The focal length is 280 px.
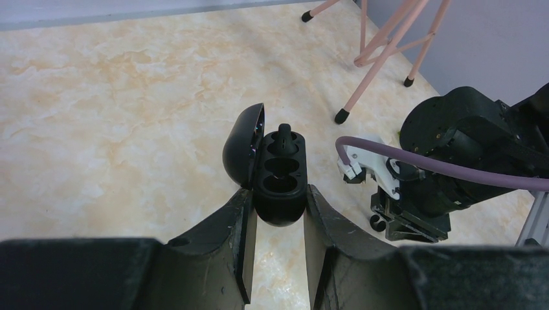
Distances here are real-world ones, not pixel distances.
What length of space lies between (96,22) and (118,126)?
192 millimetres

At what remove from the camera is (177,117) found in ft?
1.299

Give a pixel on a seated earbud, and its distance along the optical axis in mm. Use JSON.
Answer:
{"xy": [283, 137], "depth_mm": 141}

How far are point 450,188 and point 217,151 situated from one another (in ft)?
0.939

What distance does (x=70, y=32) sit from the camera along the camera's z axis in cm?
39.5

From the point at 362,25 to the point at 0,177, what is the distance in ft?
2.002

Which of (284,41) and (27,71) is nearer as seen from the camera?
(27,71)

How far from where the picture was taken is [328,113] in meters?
0.522

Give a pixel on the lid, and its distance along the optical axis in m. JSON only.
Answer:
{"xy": [241, 152], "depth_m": 0.117}

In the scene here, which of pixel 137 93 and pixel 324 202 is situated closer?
pixel 324 202

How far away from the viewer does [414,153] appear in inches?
9.62

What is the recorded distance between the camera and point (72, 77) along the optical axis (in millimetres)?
364

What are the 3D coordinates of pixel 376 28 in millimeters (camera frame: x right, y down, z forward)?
(272, -354, 775)

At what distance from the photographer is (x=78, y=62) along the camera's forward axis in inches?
14.85

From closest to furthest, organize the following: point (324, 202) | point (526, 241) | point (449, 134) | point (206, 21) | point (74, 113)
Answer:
1. point (324, 202)
2. point (449, 134)
3. point (74, 113)
4. point (206, 21)
5. point (526, 241)

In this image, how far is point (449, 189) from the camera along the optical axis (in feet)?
0.930

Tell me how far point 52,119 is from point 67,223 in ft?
0.429

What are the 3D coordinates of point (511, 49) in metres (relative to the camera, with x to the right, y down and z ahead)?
(0.529, -0.240, 0.628)

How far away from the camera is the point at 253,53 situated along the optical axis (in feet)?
1.714

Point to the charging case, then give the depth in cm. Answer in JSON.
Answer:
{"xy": [280, 169], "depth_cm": 13.4}
